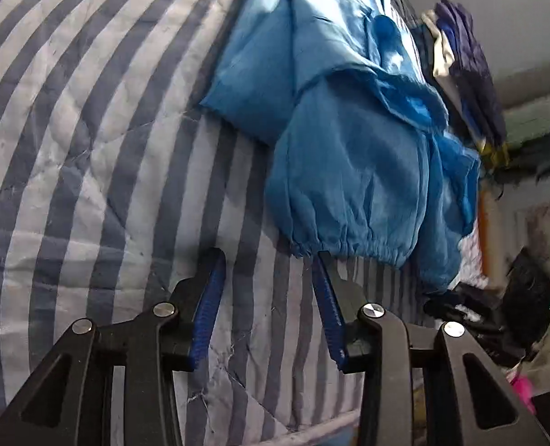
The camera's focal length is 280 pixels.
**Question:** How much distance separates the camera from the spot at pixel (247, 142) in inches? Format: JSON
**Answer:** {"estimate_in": 5.8}

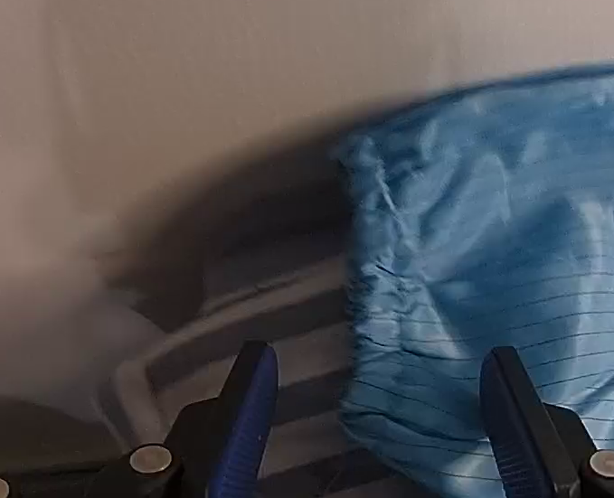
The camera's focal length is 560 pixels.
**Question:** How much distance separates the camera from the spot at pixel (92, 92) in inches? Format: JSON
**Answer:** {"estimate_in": 5.8}

